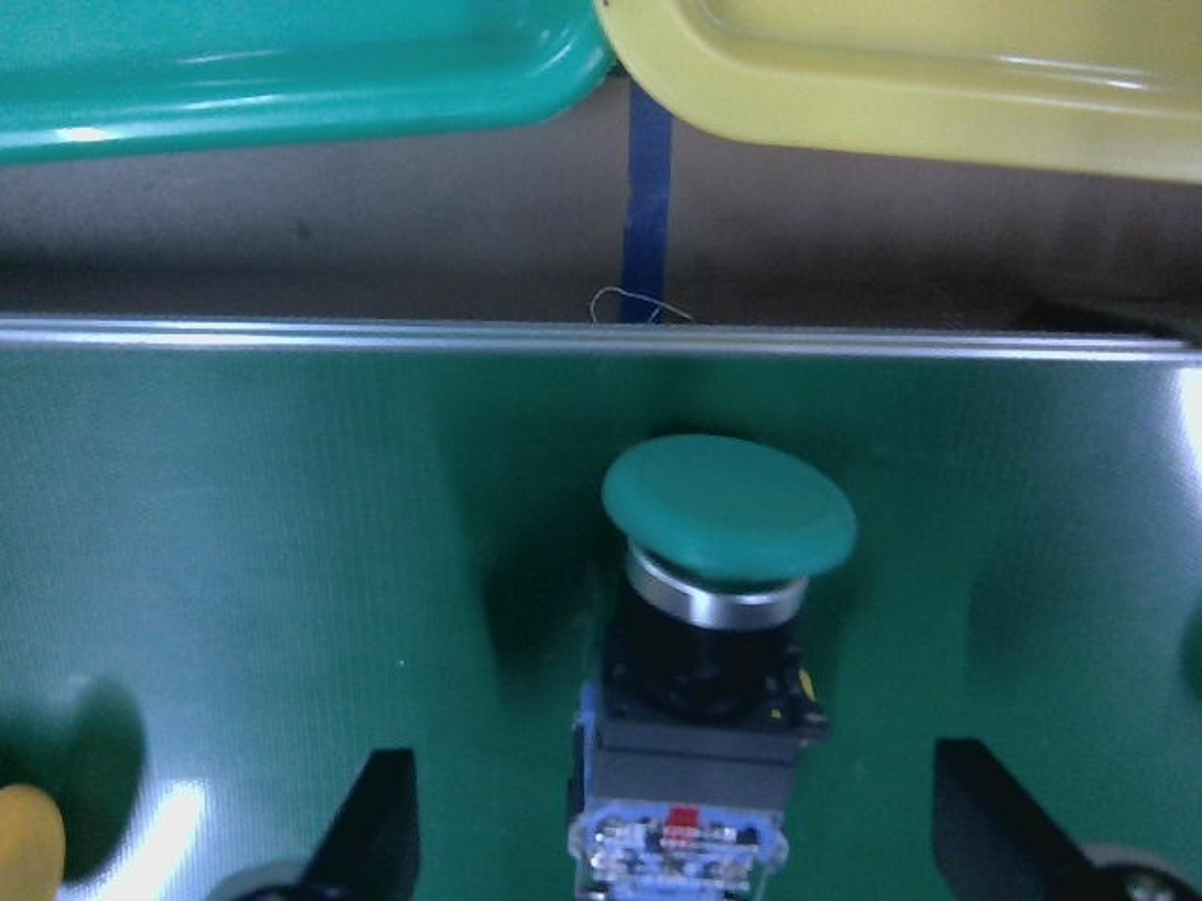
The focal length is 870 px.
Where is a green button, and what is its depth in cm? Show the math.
Pixel: (727, 507)
Opposite edges: (604, 500), (853, 518)
Apparent size = sqrt((853 - 604)^2 + (518 - 500)^2) = 250 px
Real size ≈ 4.1 cm
Depth = focal length * real size / apparent size = 870 * 4.1 / 250 = 14.3 cm
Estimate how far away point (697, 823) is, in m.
0.146
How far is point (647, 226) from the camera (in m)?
0.209
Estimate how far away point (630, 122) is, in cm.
20.1
